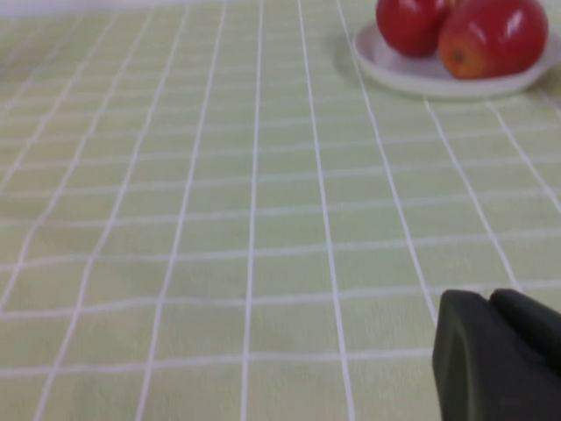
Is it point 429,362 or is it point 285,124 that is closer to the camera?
point 429,362

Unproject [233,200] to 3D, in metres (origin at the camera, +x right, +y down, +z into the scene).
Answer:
(-0.030, -0.012, 0.366)

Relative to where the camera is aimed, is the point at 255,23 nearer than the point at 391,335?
No

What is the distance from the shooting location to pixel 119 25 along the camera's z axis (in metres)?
0.680

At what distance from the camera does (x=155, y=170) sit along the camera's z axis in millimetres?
406

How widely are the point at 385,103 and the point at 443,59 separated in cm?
5.8

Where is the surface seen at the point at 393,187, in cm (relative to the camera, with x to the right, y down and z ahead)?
(7.9, -2.1, 36.0)

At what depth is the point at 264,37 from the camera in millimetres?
601

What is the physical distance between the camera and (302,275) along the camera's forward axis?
30.2cm

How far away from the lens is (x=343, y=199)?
35.5 cm

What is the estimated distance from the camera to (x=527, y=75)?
425mm

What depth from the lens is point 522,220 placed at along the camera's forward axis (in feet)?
1.055

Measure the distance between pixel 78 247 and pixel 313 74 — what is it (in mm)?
284

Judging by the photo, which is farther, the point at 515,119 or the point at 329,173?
the point at 515,119

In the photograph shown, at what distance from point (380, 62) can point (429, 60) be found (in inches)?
1.73

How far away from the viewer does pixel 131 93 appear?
0.518 metres

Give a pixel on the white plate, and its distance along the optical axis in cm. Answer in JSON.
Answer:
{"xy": [421, 74], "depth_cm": 48.0}

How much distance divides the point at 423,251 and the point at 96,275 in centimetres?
19.4
